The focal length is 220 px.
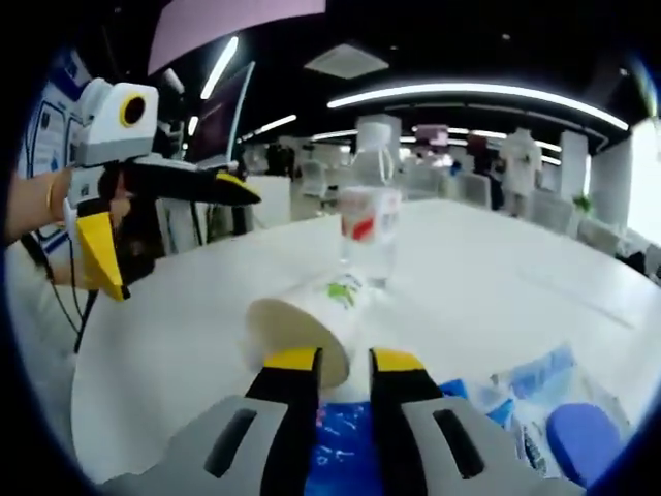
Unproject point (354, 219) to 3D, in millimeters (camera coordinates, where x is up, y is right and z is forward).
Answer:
(30, 13, 203)

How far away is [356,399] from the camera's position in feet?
0.398

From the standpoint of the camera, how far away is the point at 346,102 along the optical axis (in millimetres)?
4212

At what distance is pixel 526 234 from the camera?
485 millimetres

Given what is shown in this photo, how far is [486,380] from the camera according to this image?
11.2 centimetres

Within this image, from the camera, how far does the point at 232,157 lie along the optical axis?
38.8 centimetres

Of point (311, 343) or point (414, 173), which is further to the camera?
point (414, 173)

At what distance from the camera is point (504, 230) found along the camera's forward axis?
496mm

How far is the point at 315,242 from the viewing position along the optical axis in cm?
38.6

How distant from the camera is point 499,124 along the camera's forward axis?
341.4 centimetres

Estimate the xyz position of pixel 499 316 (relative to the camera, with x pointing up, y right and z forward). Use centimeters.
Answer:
(-7.1, 17.4, 18.7)

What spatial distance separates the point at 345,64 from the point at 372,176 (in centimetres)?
335.3

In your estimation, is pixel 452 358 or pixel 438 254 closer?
pixel 452 358

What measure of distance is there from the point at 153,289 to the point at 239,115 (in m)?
0.360

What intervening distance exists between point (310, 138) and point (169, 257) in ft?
17.379

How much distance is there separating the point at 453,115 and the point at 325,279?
5.628 metres

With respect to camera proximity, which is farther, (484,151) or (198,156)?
(484,151)

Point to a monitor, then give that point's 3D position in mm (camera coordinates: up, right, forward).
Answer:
[222, 129], at (271, -261, 379)
